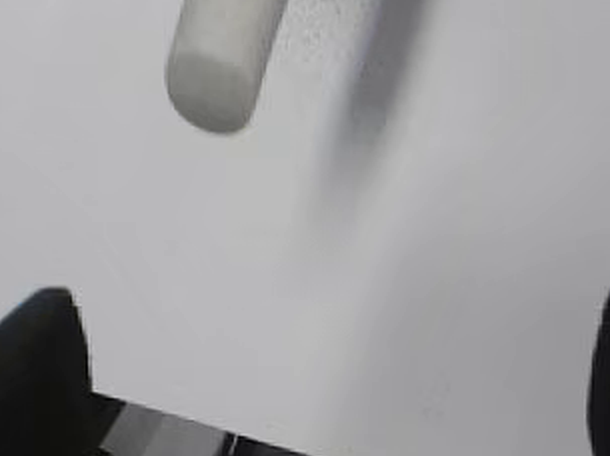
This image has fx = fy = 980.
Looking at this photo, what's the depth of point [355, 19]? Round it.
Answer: Around 0.33 metres.
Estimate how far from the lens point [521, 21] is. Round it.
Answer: Around 0.33 metres.
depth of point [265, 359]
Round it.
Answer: Around 0.35 metres.
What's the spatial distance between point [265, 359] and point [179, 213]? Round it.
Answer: Around 0.06 metres.
